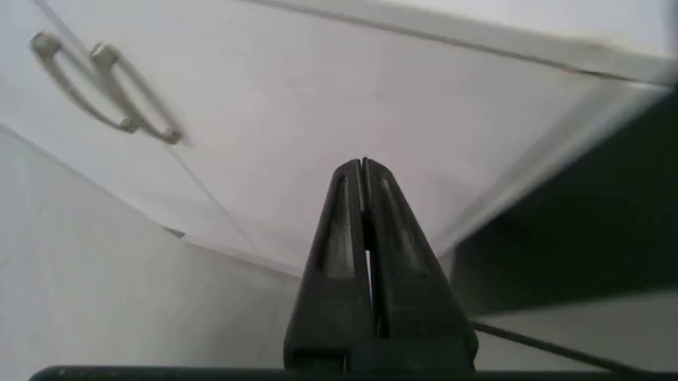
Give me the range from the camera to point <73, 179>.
38in, roughly.
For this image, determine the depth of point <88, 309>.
That's 32in.
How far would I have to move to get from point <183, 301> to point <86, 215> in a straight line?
My estimate is 15in.
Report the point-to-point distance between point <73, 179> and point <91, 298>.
Around 14in.
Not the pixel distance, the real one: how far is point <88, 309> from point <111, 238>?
They're about 7in apart.
